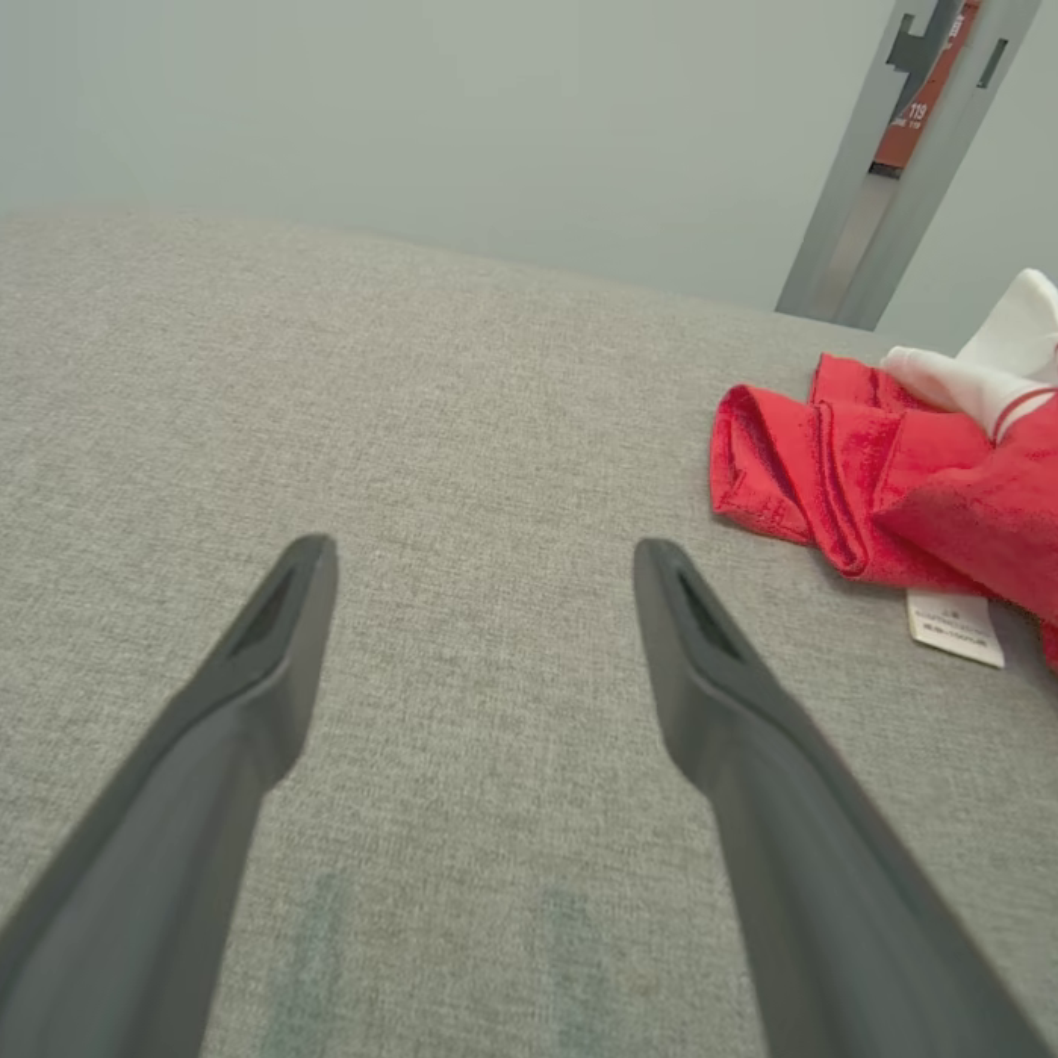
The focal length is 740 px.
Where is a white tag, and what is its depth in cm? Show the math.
Location: (952, 625)
Endpoints: (908, 607), (995, 634)
Apparent span = √((995 − 908)² + (634 − 607)²) = 91 px
Physical span ≈ 2.6 cm
Depth = focal length × physical span ÷ apparent span = 740 × 2.6 ÷ 91 = 21.1 cm
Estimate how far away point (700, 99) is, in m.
0.59
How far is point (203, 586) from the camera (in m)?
0.20
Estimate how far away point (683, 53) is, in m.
0.57
